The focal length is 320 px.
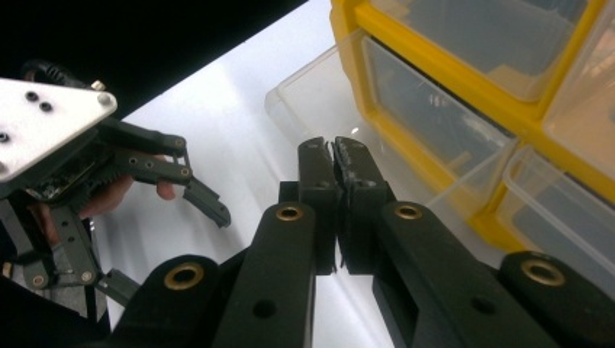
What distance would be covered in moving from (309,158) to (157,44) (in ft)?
1.545

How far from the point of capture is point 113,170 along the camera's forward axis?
0.671 feet

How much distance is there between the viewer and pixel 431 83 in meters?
0.170

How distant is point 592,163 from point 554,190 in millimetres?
22

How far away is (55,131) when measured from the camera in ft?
0.485

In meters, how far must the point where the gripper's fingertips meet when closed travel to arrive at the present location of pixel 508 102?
0.086

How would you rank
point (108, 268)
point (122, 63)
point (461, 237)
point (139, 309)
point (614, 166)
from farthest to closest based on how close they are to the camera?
point (122, 63), point (108, 268), point (461, 237), point (614, 166), point (139, 309)

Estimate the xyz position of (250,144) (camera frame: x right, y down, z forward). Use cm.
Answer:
(-5.8, -3.0, 32.2)

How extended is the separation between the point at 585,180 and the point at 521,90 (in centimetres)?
4.2

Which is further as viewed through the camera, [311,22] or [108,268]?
[311,22]

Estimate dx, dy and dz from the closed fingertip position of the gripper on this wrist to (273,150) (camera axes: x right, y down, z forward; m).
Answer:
(-0.042, -0.030, 0.198)

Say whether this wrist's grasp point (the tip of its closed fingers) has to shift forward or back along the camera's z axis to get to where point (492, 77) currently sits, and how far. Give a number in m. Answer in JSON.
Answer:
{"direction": "forward", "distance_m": 0.024}

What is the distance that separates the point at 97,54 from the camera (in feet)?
1.472

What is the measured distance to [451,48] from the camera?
150 millimetres

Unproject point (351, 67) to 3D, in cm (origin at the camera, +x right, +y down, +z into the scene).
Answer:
(3.2, -7.6, 22.6)

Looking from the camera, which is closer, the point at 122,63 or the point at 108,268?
the point at 108,268

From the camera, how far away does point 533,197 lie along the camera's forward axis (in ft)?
0.433

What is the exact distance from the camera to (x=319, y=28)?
0.385 meters

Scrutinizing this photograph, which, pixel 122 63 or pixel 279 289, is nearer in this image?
pixel 279 289

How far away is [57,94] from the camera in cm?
14.8

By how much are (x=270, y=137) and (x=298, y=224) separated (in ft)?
0.835

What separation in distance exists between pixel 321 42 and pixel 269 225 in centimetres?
34.3

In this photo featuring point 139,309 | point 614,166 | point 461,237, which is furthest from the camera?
point 461,237

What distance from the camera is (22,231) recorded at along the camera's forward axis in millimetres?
172

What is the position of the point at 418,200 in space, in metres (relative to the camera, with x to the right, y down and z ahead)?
(0.087, 0.021, 0.245)

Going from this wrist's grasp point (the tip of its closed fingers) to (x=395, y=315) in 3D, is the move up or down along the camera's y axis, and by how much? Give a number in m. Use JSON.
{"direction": "down", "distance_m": 0.026}

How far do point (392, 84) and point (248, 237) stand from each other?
169mm
